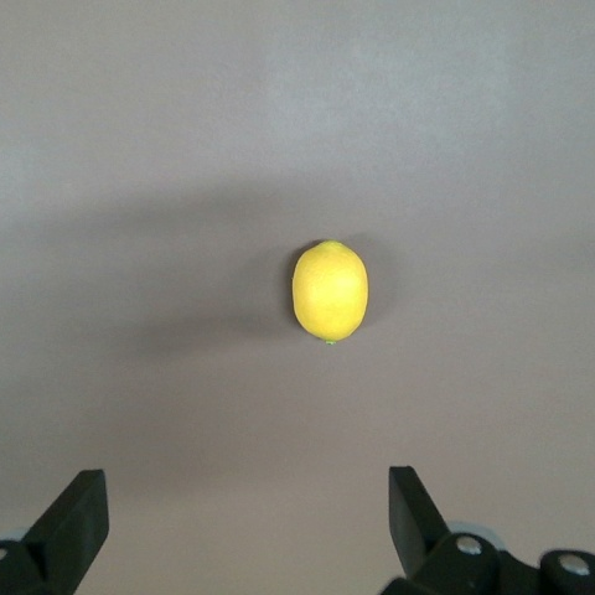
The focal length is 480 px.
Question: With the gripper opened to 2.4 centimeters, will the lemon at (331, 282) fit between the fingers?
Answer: No

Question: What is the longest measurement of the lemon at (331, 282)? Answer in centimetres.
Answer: 8.3 centimeters

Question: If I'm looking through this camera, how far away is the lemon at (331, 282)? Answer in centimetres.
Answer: 36.6 centimeters

